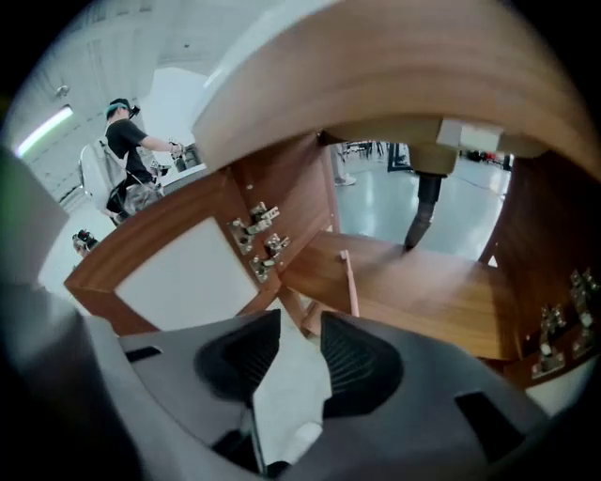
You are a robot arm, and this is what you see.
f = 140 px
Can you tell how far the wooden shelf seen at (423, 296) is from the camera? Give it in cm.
About 20.7 centimetres.
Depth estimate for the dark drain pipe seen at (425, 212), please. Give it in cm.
About 20.2 centimetres.
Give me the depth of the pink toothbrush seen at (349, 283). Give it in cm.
About 26.9 centimetres.
